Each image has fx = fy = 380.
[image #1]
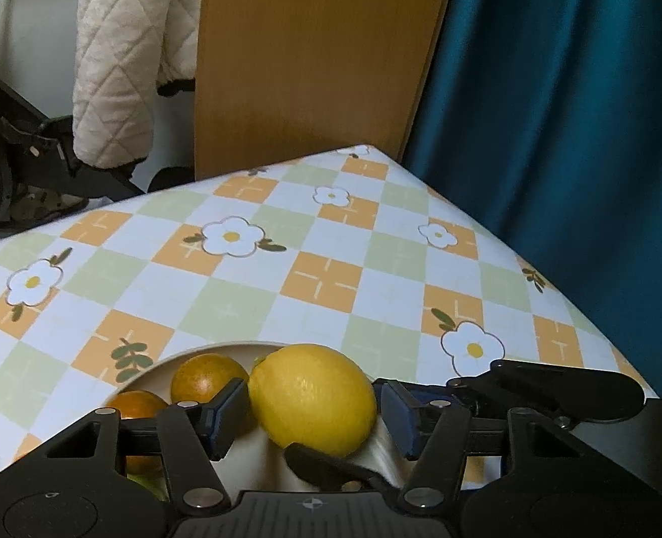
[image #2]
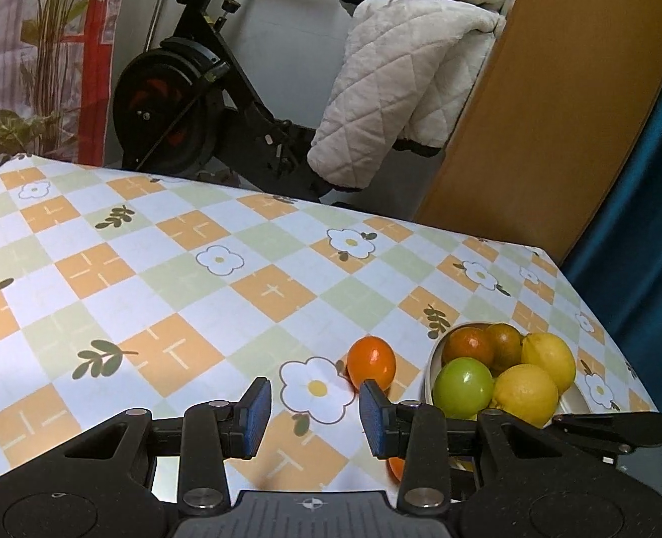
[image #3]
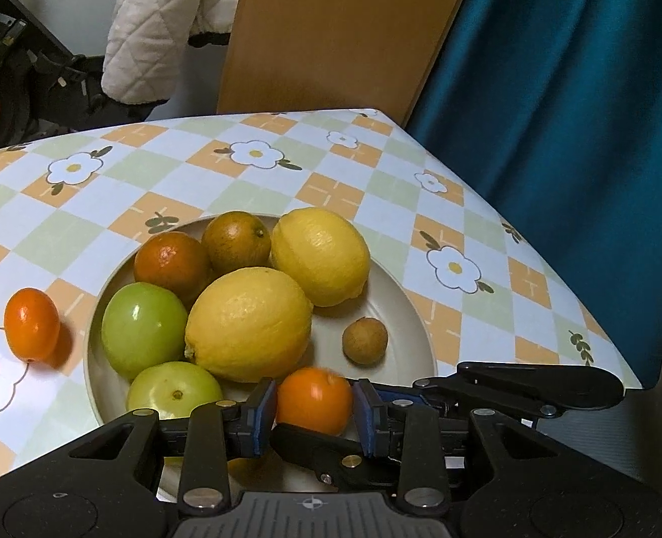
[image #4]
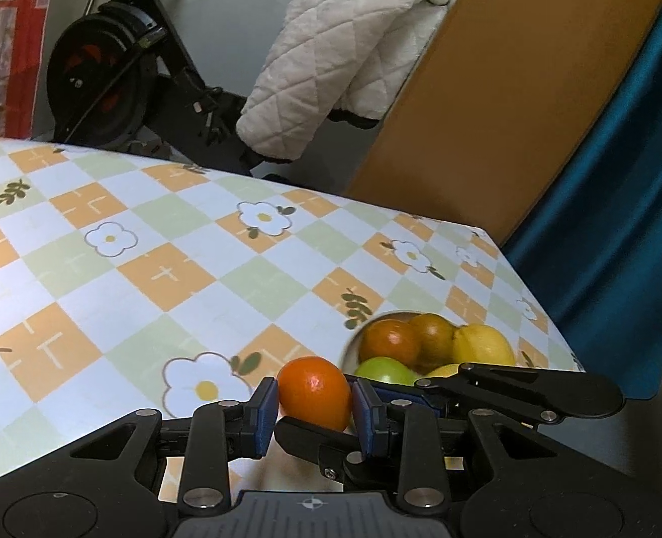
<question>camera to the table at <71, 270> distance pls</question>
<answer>0.223m</answer>
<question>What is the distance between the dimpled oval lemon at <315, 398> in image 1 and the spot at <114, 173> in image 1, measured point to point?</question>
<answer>0.941m</answer>
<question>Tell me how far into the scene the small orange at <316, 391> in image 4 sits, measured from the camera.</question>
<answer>0.149m</answer>
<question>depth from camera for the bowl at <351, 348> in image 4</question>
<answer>0.254m</answer>
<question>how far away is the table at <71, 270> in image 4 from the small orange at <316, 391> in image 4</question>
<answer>0.200m</answer>
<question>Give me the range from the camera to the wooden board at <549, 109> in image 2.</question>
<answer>0.534m</answer>
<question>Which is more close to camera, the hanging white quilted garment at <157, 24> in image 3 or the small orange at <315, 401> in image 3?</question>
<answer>the small orange</answer>
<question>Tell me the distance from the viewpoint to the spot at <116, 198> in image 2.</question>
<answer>0.355m</answer>
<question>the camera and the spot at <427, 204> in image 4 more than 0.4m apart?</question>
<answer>yep</answer>
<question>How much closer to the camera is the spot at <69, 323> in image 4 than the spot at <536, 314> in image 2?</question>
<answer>0.247m</answer>
